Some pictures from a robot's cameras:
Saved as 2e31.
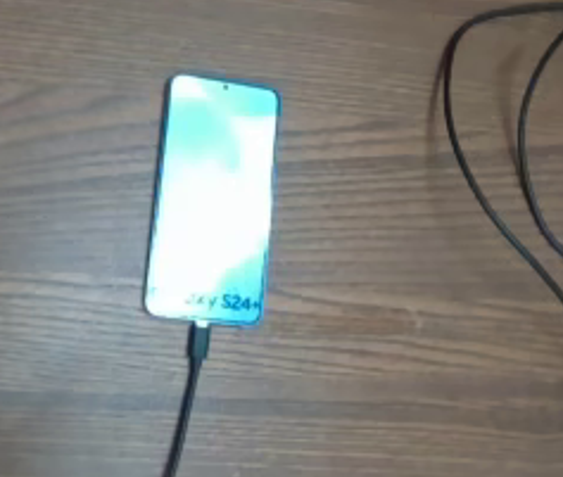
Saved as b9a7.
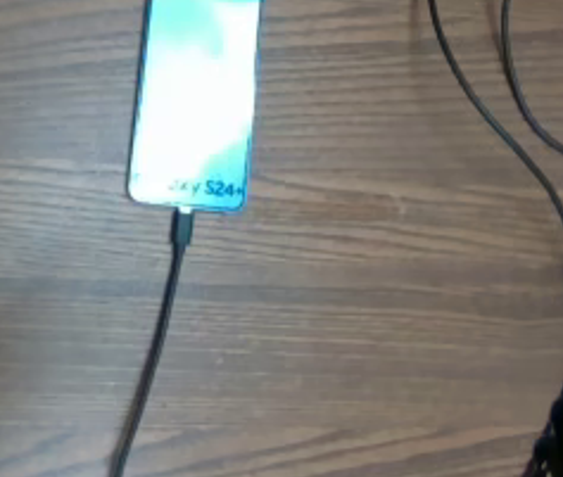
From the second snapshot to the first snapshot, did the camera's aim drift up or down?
up
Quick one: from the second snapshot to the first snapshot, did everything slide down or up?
down
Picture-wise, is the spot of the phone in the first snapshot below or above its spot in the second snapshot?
below
